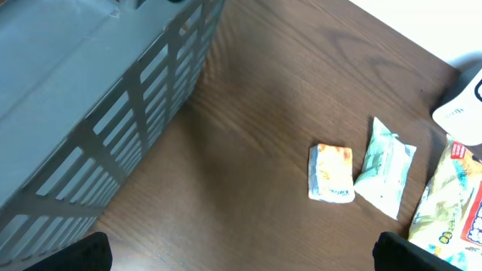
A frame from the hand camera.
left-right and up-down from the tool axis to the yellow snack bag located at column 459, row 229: right by 28.0cm; down by 17.0cm
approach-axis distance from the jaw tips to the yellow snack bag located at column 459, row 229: 19.7cm
